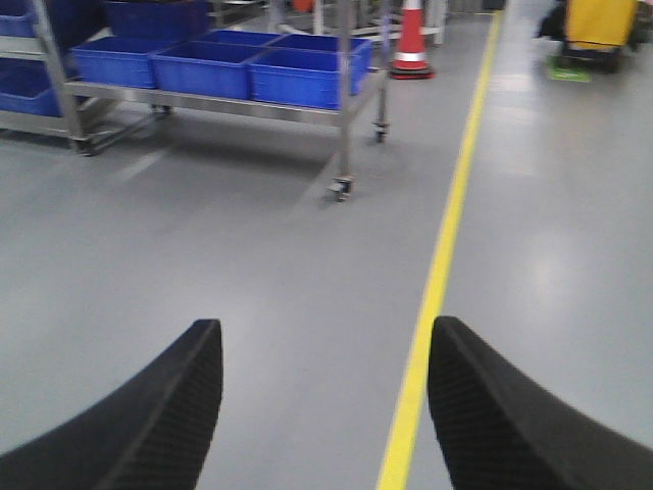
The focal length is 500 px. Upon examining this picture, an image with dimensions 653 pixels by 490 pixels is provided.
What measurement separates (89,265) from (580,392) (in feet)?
5.53

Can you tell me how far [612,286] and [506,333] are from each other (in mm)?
498

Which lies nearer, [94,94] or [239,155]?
[94,94]

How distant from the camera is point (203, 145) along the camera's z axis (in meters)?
2.87

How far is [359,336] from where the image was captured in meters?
1.57

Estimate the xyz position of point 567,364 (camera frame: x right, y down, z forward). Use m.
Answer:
(0.707, 0.397, 1.467)

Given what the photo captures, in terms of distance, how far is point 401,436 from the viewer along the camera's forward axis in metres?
1.27

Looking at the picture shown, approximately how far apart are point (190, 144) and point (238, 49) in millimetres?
645

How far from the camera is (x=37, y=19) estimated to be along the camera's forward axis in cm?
241.7

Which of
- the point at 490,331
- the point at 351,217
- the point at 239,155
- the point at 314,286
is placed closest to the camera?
the point at 490,331

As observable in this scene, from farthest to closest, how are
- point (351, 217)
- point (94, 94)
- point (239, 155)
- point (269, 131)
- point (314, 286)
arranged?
point (269, 131), point (239, 155), point (94, 94), point (351, 217), point (314, 286)

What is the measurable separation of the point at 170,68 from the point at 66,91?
61.5 cm

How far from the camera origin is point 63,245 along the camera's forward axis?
200.8 cm

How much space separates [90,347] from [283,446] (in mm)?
694

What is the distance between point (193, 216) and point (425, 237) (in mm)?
998

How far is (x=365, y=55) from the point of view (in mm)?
2418

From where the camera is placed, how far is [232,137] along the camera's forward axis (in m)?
2.97

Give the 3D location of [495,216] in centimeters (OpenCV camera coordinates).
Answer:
(73.9, -4.9, 217.5)

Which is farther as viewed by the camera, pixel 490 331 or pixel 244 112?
pixel 244 112

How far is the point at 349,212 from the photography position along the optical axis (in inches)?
87.19

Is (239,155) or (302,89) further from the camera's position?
(239,155)

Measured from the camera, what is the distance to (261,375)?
4.720 ft

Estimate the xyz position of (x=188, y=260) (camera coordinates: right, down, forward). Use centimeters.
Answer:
(-51.7, 12.4, 191.2)
